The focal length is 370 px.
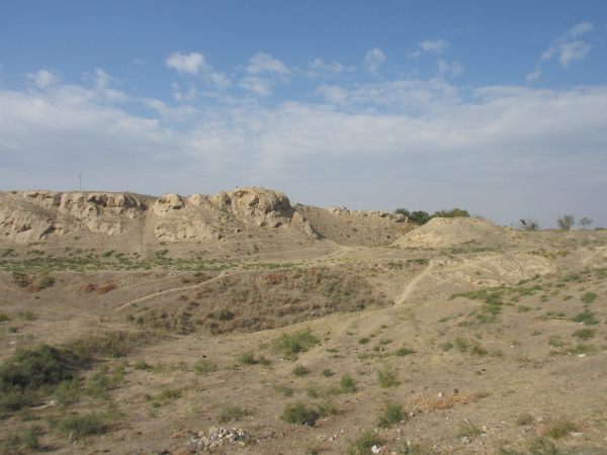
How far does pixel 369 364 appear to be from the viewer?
1365 centimetres

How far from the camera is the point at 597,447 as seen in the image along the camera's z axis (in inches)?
224

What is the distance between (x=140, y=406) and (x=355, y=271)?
67.9ft

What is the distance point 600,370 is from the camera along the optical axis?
9.34 m

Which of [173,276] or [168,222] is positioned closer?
[173,276]

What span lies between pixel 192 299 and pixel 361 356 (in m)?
13.0

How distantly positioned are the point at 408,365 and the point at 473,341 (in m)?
3.10

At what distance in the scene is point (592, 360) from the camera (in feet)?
33.5

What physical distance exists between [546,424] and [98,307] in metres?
23.2

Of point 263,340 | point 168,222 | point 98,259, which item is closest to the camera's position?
point 263,340

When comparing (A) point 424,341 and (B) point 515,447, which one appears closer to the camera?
(B) point 515,447

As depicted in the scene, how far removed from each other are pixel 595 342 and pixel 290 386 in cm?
967

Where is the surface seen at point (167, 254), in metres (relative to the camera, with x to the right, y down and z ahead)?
(-13.14, 2.59, 35.97)

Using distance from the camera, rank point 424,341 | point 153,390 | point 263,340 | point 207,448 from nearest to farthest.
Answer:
point 207,448 → point 153,390 → point 424,341 → point 263,340

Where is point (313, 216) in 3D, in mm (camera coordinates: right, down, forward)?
(1403, -1550, 54375)

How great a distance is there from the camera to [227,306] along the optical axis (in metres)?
23.7

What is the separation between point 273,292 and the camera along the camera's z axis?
25.5 metres

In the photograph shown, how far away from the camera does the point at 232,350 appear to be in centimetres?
1792

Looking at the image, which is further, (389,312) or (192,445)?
(389,312)

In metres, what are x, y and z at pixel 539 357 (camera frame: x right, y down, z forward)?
(7.26, 4.00, 11.45)

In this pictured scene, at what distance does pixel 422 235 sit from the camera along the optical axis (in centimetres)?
4528

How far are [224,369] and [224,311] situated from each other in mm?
8320

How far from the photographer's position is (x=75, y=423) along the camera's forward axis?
914cm
